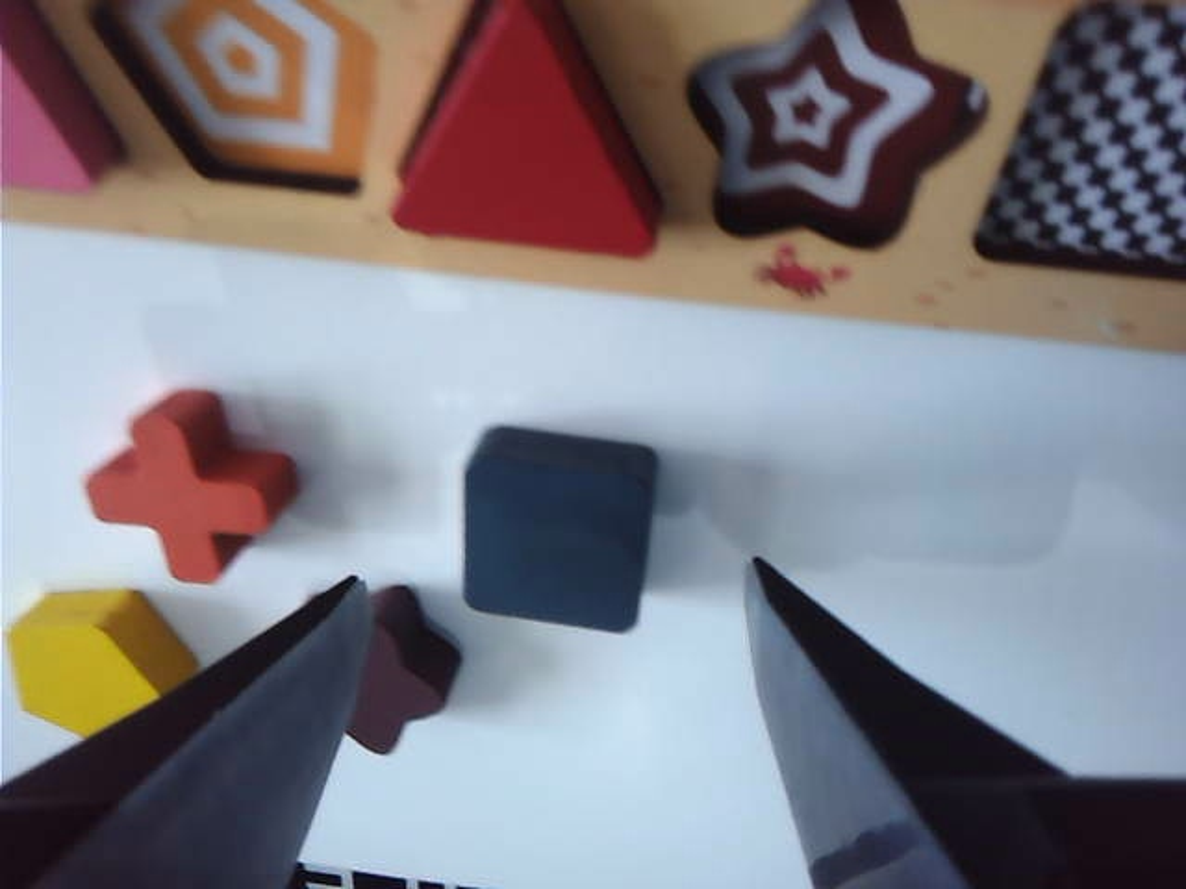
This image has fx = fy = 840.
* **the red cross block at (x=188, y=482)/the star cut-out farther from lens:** the red cross block
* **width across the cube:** 3.2 centimeters
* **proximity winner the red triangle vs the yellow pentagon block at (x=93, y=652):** the red triangle
